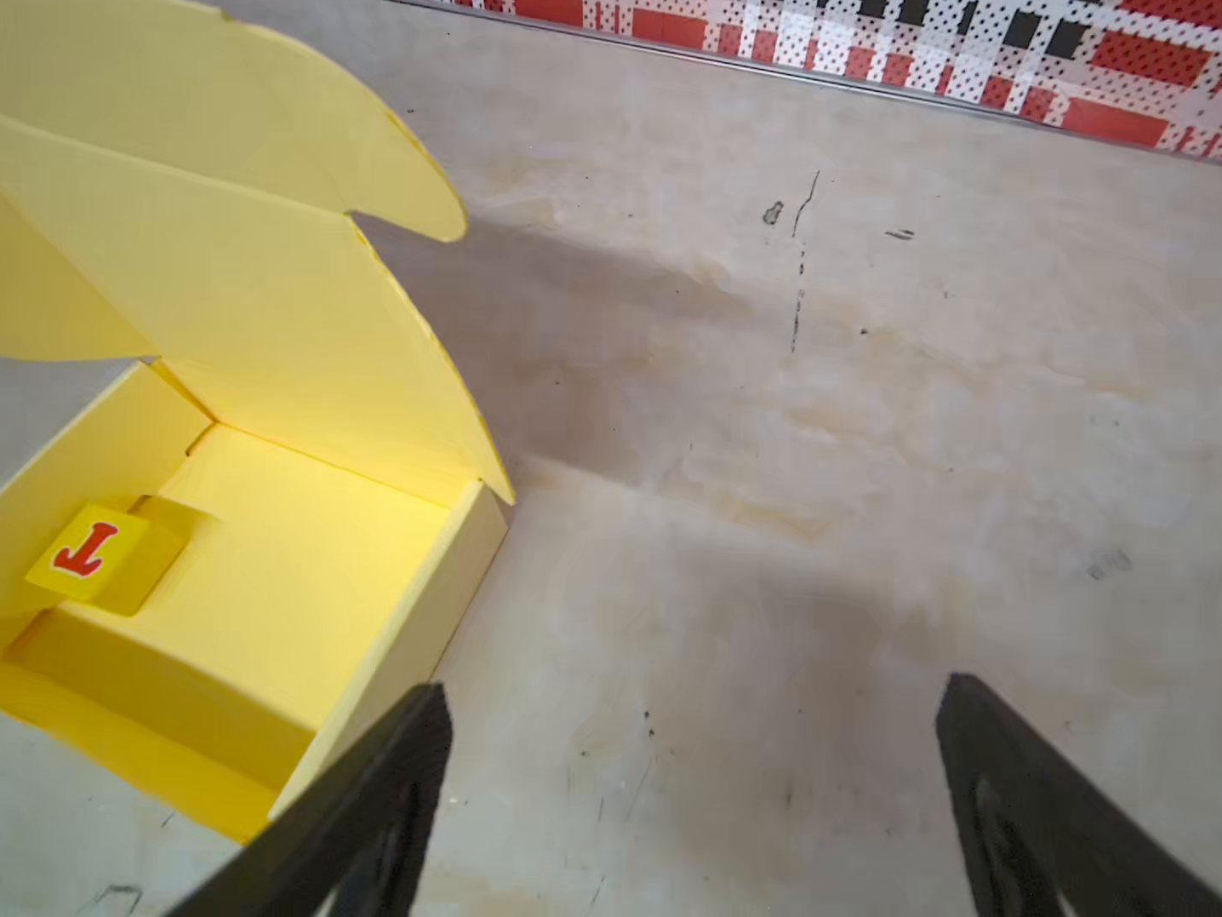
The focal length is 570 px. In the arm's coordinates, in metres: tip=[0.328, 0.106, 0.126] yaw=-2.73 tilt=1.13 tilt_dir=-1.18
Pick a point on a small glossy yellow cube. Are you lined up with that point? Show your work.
Small glossy yellow cube: at (90, 553)
Spot straight below the gripper: (669, 794)
Error right in the image ≈ -0.206 m
Error up in the image ≈ 0.068 m
Image right, in the arm's axes = (cos(yaw), sin(yaw)) = (cos(-2.73), sin(-2.73)) = (-0.916, -0.400)
Image up, in the arm's axes = (-sin(yaw), cos(yaw)) = (0.400, -0.916)
Move = error right · image right + error up · image up = -0.206 · (-0.916, -0.400) + 0.068 · (0.400, -0.916) = (0.216, 0.020) m
Goal = tip + move = (0.328, 0.106) + (0.216, 0.020) = (0.544, 0.126) m
Length of the move = √(0.216² + 0.020²) = 0.217 m
Lined up (within 0.02 m)? 0.217 ≥ 0.02, so no
